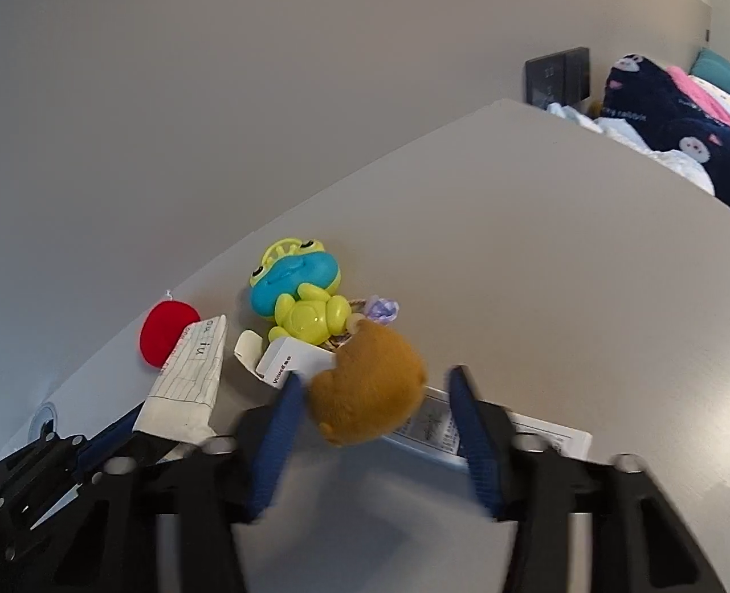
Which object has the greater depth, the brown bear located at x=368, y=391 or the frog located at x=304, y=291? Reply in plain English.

That would be the frog.

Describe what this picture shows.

A gripper reaches over a pale grey surface holding a fuzzy brown plush item, a green and blue toy, a red object, a piece of paper and a long white package, with dark patterned fabric in the background.

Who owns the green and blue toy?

The photo doesn't show who owns it, so I can't tell.

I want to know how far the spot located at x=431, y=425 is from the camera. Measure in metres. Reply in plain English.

Approximately 0.125m.

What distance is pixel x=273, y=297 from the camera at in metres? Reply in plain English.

0.181m or so.

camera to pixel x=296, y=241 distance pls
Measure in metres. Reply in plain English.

Around 0.215m.

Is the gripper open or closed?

It's open.

